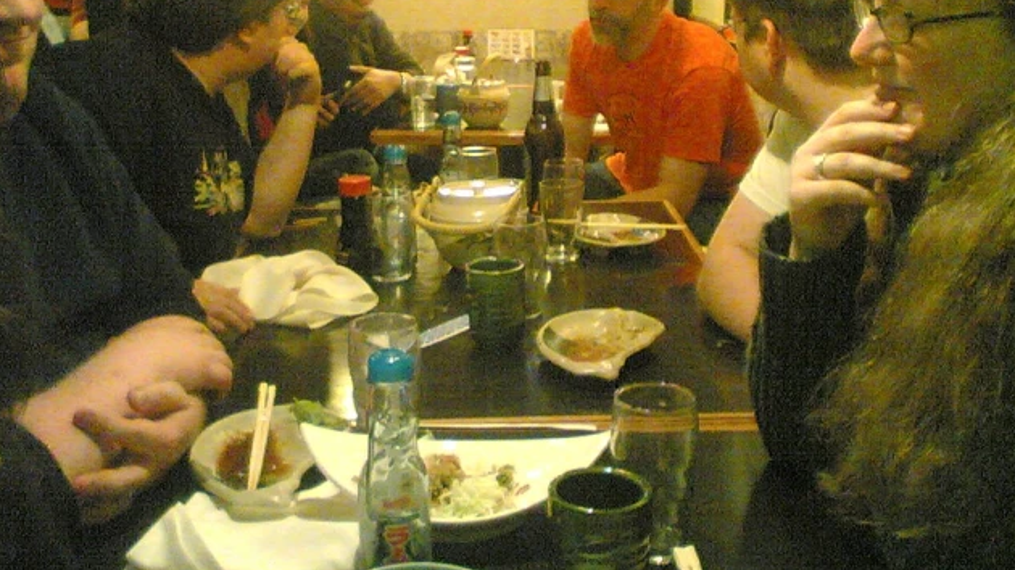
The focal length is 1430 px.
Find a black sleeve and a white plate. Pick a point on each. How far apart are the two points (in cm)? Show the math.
Black sleeve: pixel (799, 338), depth ≈ 135.6 cm
White plate: pixel (472, 456), depth ≈ 126.2 cm
Offset across the image ≈ 32.4 cm
Depth offset = 135.6 - 126.2 = 9.4 cm
Total distance = √(offset across the image² + depth offset²) = √(32.4² + 9.4²) = 33.7 cm
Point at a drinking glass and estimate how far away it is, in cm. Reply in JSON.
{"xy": [656, 451], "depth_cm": 117.0}
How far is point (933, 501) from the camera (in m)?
1.085
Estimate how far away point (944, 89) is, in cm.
122.7
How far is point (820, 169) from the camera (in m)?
1.396
